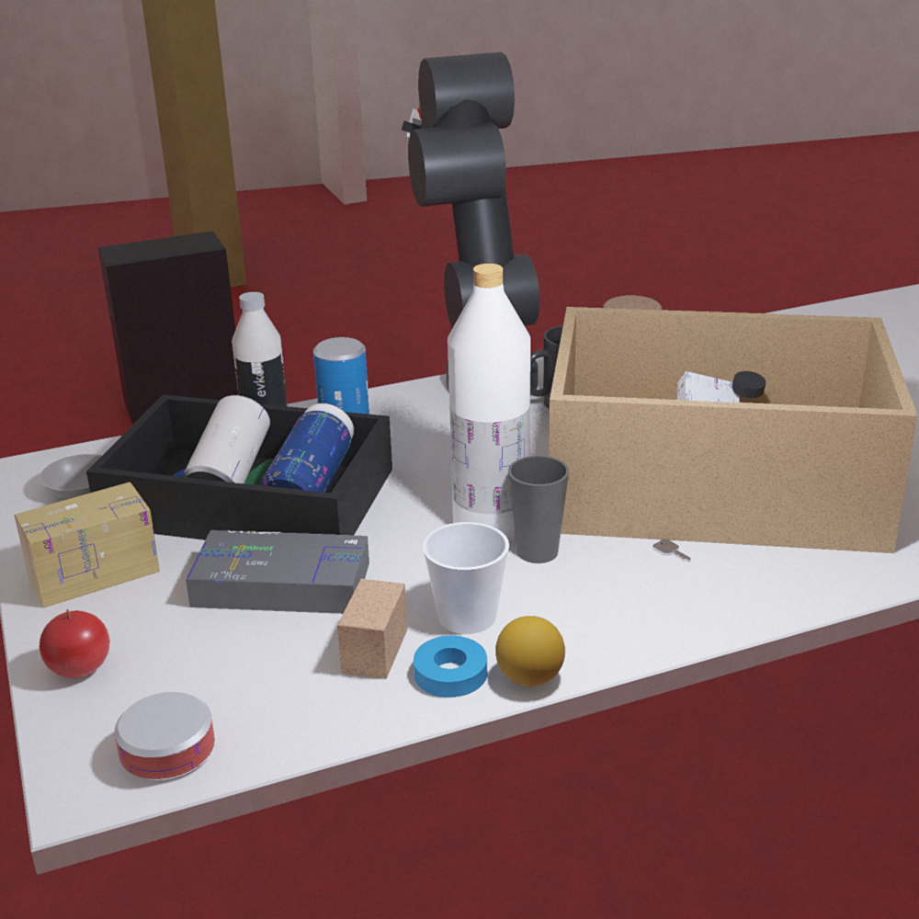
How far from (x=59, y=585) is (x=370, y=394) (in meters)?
0.568

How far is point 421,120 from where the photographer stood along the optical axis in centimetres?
177.3

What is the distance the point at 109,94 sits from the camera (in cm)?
440.2

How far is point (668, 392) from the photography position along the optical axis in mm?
1600

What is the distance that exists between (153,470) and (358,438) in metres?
0.262

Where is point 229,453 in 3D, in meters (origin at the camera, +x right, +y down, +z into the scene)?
(-0.260, -0.007, 1.424)

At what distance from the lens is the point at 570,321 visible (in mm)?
1537

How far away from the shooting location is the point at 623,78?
478.5cm

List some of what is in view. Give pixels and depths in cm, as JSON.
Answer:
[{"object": "box", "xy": [372, 629], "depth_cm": 119.0}, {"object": "bowl", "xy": [69, 475], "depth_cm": 156.0}]

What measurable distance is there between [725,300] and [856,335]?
2.147 metres

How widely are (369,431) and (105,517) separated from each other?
0.350 meters

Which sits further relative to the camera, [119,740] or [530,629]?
[530,629]

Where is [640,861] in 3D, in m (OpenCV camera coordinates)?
(0.259, 0.578, 1.812)

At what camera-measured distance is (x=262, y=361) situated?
1591 mm

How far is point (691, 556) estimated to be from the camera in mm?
1388

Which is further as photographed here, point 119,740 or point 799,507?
point 799,507

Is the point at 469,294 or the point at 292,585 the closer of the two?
the point at 292,585

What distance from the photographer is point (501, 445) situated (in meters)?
1.358
